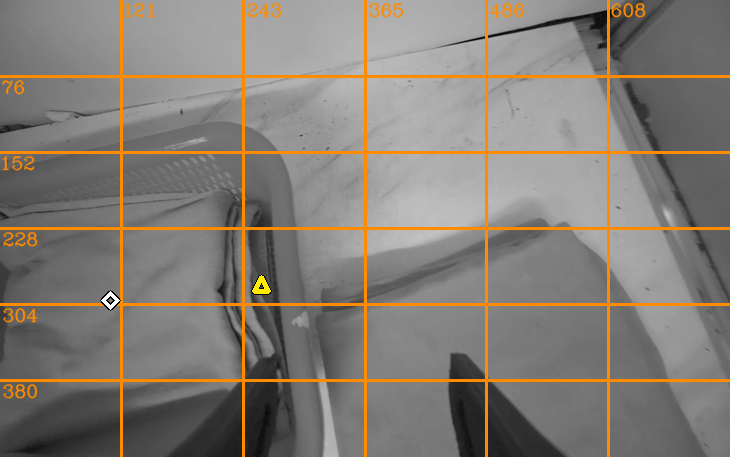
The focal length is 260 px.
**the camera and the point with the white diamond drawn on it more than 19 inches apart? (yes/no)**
no

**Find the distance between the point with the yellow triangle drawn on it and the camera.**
approx. 9.4 inches

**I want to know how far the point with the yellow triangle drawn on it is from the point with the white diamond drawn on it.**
approx. 5.3 inches

